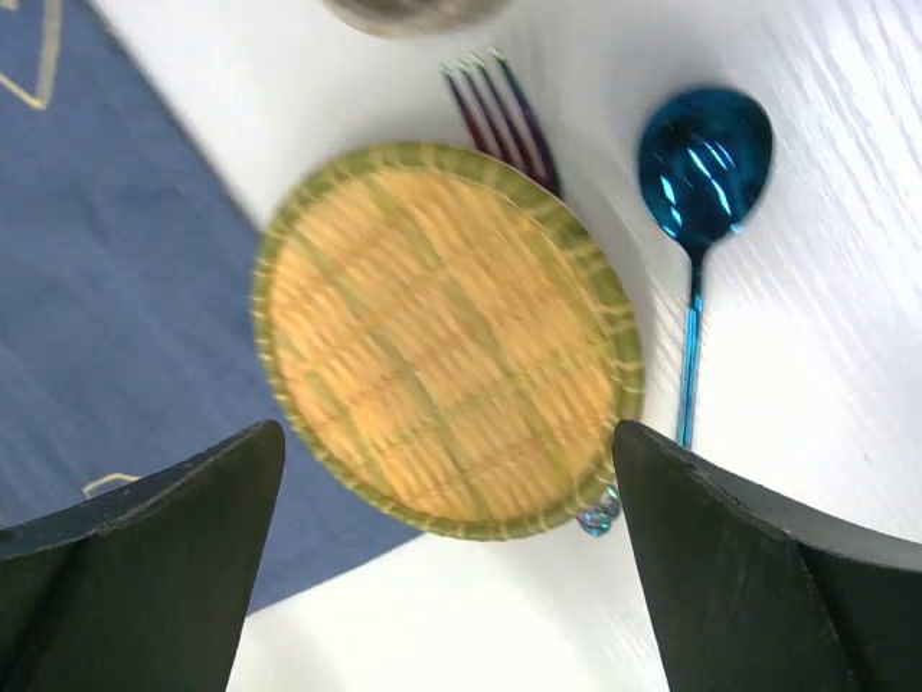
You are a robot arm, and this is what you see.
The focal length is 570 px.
Starting at the middle of the photo, does the path to the glossy blue spoon at column 706, row 144 head towards or away from the left border?
[a] away from
[b] towards
[a] away from

Suppose the robot spins its wrist half a turn around the camera's viewing axis. Would the glossy blue spoon at column 706, row 144 then appear left or right of the fork at column 500, row 143?
[a] left
[b] right
[a] left

